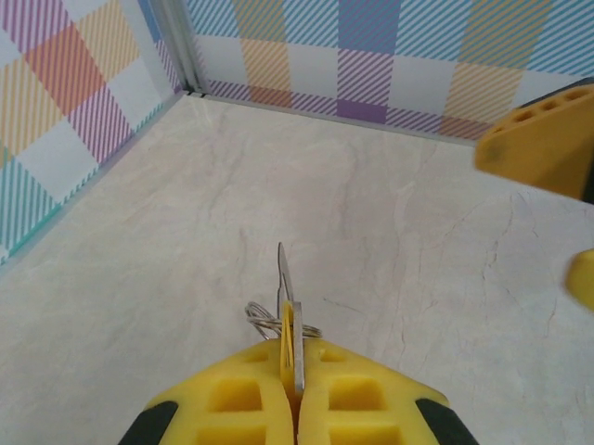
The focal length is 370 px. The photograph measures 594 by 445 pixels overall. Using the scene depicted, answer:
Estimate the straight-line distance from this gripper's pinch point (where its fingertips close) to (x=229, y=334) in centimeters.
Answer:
29.3

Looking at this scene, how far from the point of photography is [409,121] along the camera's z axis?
0.611m

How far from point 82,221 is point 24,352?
0.177 m

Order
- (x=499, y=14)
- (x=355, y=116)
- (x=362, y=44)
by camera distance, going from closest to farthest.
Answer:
(x=499, y=14), (x=362, y=44), (x=355, y=116)

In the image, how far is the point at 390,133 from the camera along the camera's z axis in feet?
1.784

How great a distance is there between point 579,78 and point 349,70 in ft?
1.017

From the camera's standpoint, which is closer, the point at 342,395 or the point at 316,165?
the point at 342,395

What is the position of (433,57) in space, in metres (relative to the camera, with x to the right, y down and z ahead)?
(0.205, -0.239, 0.521)

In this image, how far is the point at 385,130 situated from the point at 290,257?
26.3 cm

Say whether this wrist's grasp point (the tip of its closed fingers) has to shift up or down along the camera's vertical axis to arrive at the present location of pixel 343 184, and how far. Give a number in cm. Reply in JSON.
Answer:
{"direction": "up", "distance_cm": 8.8}

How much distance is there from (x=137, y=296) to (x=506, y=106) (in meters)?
0.562

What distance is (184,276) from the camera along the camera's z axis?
0.416m

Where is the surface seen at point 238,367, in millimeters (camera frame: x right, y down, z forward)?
(-11, 30, 75)

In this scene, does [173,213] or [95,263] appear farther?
[173,213]

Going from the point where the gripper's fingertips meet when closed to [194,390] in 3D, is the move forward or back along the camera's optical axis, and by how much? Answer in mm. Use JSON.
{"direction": "back", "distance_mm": 26}

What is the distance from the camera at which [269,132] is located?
57.0 centimetres

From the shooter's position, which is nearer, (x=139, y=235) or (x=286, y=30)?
(x=139, y=235)

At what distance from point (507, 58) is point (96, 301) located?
1.969 feet

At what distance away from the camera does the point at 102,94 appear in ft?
1.809

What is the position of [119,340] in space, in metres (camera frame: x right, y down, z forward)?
(-0.178, 0.121, 0.374)

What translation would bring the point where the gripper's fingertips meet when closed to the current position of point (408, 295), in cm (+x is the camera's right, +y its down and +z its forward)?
(12.1, 3.9, 28.6)

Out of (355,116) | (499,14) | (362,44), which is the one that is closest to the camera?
(499,14)

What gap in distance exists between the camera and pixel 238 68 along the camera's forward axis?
2.192ft

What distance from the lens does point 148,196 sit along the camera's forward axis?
504mm

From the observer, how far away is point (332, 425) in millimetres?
57

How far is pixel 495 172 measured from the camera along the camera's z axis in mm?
192

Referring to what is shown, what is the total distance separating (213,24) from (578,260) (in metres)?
0.663
